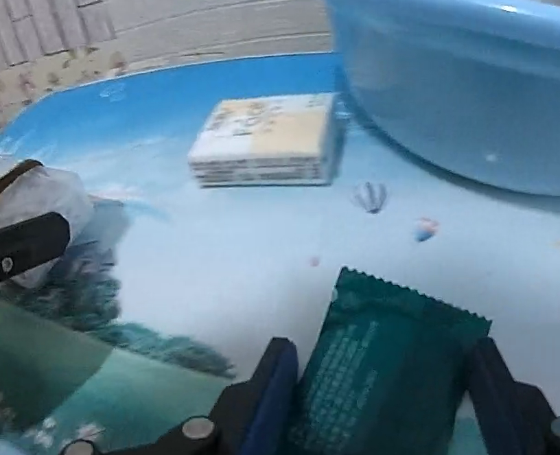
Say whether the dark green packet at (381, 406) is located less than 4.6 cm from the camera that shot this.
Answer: nope
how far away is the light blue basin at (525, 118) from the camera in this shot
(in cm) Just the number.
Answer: 11.4
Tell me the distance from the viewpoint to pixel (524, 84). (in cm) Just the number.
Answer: 10.1
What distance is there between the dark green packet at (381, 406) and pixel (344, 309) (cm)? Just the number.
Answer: 3.0
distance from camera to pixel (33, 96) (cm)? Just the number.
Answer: 93.5
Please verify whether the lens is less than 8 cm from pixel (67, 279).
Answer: nope
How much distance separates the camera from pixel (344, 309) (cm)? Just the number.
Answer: 12.0
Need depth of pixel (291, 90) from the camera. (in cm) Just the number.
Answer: 25.0
